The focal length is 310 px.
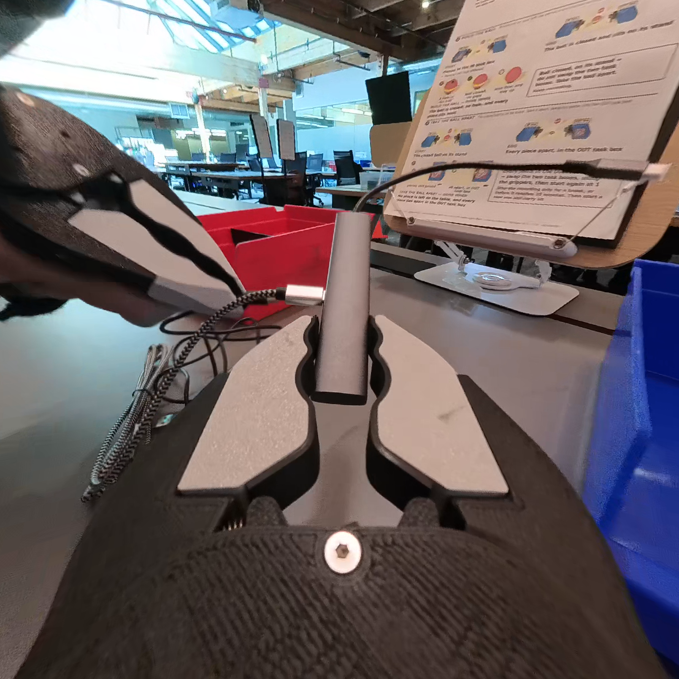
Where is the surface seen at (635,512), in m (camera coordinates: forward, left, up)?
(0.179, -0.174, -0.101)

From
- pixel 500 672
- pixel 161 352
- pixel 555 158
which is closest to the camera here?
pixel 500 672

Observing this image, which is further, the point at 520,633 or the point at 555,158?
the point at 555,158

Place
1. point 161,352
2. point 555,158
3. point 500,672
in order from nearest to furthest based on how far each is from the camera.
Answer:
point 500,672 → point 161,352 → point 555,158

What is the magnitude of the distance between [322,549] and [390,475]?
0.03 m

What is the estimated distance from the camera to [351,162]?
4.23m

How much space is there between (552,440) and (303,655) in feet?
0.82

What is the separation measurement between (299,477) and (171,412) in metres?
0.22

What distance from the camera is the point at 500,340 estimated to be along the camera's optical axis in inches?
14.03

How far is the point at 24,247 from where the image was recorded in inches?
5.28

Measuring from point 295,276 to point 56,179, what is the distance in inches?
11.17

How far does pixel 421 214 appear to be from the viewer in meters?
0.44

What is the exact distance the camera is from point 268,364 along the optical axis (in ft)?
0.32

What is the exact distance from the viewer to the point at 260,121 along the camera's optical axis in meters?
2.64

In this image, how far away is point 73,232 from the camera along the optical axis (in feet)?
0.46

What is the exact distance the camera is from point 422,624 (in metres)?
0.04

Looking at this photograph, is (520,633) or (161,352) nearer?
(520,633)

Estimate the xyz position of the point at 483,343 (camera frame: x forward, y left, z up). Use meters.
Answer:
(0.351, -0.165, -0.003)

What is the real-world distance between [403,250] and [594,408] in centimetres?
54.1

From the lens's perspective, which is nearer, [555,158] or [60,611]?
[60,611]

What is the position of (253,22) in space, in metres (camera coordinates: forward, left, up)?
(4.344, 1.231, 4.518)

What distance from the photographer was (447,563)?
0.160ft
